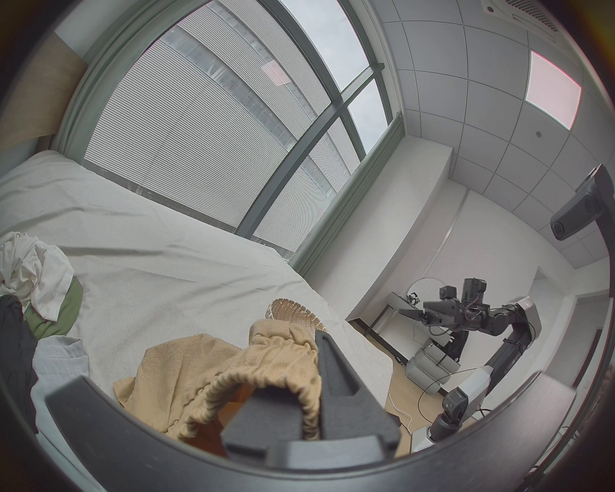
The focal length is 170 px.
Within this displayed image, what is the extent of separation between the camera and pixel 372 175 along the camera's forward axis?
206.2cm

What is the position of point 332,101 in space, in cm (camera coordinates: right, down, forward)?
(25.7, -146.8, 134.2)

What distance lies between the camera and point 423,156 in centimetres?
187.6

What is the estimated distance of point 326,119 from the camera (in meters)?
1.329

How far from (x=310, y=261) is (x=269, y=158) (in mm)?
1290

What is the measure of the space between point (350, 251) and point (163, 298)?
6.478 ft

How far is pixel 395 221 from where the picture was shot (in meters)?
1.899

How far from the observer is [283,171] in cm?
139.1

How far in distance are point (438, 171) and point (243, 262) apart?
2.512 m

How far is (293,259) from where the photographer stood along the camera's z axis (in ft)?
6.439

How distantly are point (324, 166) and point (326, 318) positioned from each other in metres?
1.455

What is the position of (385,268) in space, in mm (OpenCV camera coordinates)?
(946, 263, 1870)

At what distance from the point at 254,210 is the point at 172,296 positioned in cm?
114.9

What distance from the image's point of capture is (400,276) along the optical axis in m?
2.310

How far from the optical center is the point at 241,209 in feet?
4.635

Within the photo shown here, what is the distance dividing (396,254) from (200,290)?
2041 millimetres

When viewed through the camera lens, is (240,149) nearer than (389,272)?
Yes

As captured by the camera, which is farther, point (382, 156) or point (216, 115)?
point (382, 156)

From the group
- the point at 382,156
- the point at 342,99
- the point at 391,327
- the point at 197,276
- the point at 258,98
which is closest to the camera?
the point at 197,276

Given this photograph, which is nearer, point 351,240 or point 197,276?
point 197,276

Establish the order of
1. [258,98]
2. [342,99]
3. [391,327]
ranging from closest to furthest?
1. [258,98]
2. [342,99]
3. [391,327]

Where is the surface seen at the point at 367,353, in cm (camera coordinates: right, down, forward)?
(35.2, 62.3, 82.6)

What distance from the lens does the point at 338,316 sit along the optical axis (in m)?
1.122
